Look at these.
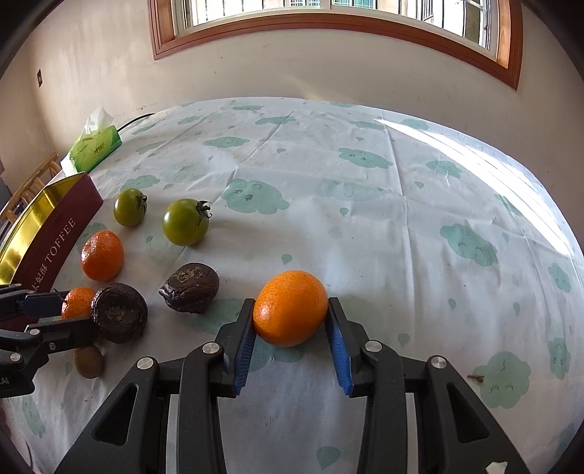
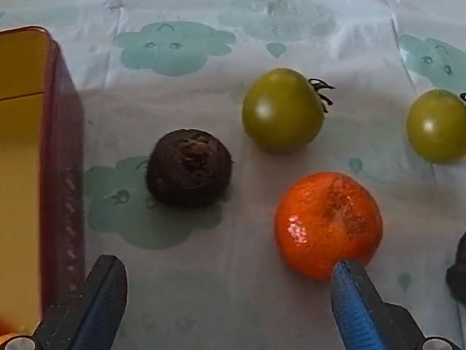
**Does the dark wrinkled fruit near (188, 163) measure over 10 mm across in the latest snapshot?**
Yes

